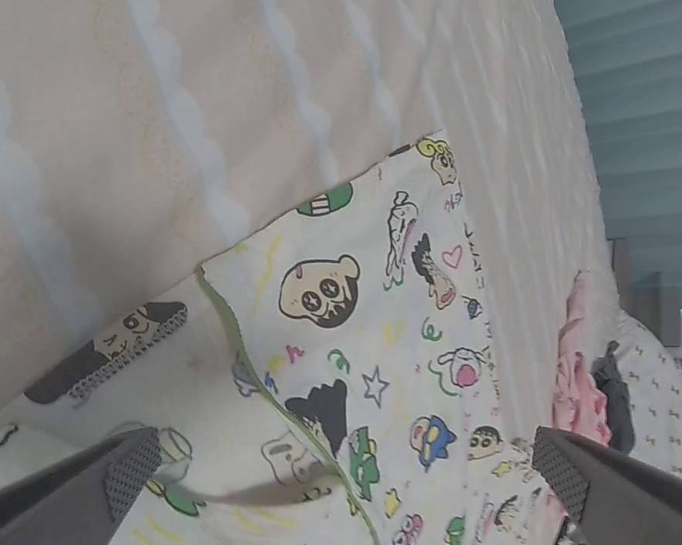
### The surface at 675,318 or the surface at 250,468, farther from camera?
surface at 675,318

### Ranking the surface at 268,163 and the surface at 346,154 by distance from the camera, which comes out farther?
surface at 346,154

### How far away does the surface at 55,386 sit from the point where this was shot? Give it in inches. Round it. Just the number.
5

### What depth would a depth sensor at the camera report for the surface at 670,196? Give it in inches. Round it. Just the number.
48

